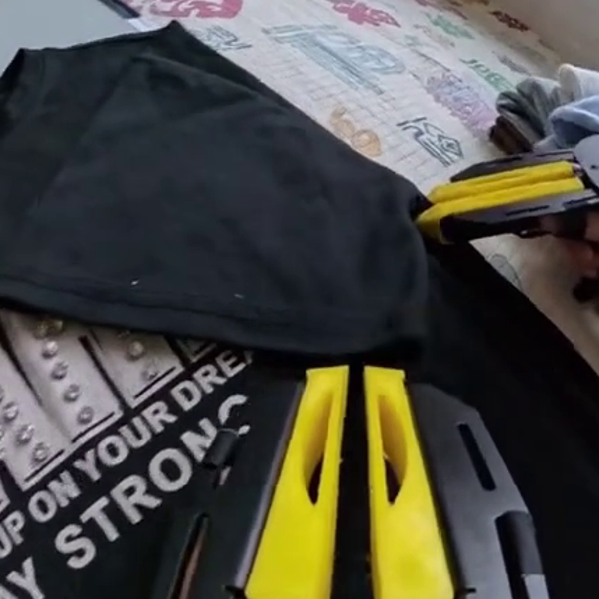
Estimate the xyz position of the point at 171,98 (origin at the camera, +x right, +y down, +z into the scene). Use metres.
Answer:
(-0.137, -0.211, 0.380)

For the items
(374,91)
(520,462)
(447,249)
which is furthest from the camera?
(374,91)

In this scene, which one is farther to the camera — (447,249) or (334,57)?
(334,57)

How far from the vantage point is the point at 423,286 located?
32.3 cm

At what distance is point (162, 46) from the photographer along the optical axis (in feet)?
1.376

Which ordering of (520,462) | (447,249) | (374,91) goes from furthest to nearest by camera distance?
(374,91) → (447,249) → (520,462)

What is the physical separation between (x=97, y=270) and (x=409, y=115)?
1.511 feet

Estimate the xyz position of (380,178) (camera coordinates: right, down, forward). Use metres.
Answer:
(0.077, -0.122, 0.378)

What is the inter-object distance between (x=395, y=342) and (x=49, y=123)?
1.298 feet

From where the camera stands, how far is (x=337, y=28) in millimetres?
660

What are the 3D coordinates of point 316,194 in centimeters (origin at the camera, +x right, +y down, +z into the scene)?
(1.4, -9.5, 35.2)

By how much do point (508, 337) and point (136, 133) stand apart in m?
0.400

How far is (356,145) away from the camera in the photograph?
443 mm

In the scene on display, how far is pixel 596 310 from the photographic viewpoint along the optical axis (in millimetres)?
417

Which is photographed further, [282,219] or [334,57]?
[334,57]

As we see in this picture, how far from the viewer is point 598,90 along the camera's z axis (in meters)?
0.412

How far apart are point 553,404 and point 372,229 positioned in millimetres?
236

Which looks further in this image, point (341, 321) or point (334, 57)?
point (334, 57)

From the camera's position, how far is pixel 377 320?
0.295 m

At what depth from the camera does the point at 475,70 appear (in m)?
0.736

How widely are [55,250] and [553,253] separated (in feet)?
1.779

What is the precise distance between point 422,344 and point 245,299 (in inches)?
5.51

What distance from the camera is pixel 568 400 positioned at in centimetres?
31.6
